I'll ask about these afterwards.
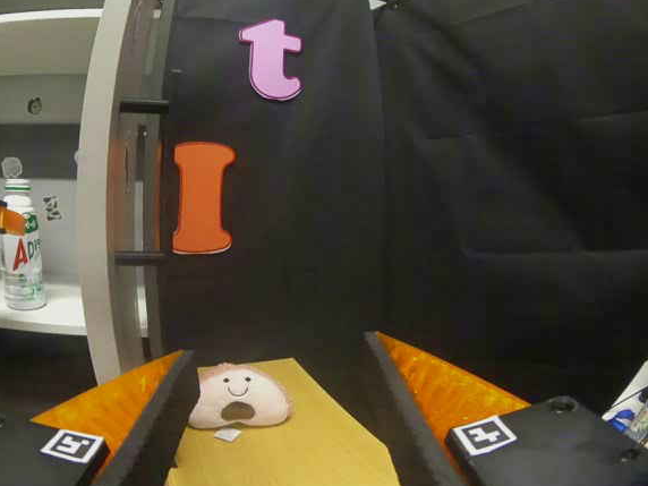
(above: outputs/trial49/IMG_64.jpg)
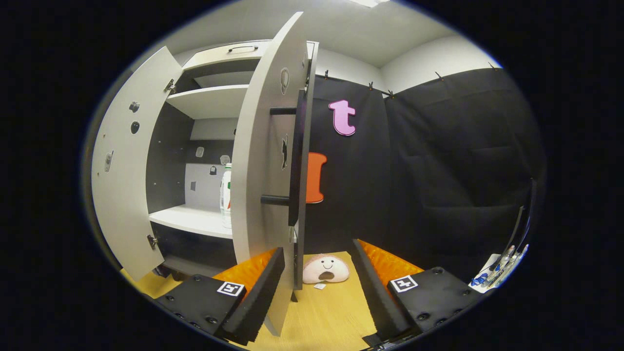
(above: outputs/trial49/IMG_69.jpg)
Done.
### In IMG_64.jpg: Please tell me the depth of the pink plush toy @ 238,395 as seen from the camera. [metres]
~0.668 metres.

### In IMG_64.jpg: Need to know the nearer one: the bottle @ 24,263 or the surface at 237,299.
The bottle @ 24,263.

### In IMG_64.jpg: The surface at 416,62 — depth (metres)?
~1.058 metres.

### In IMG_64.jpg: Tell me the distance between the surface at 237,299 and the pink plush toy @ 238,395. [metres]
~0.377 metres.

